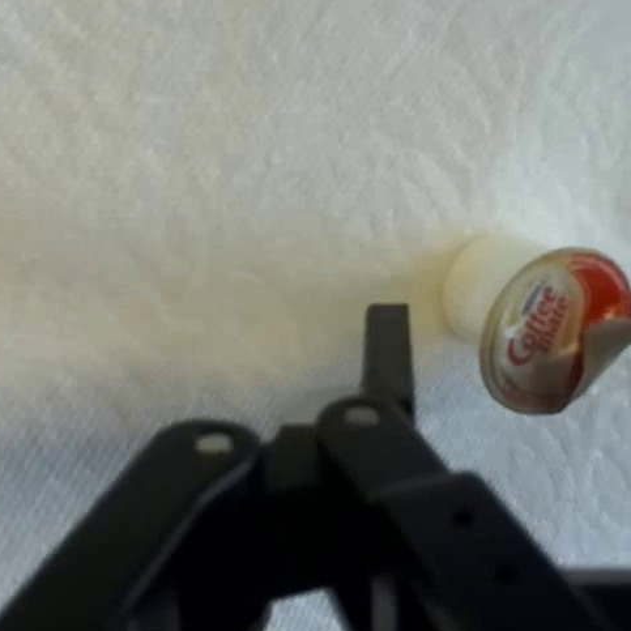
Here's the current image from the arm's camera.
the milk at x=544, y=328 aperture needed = 0.030 meters
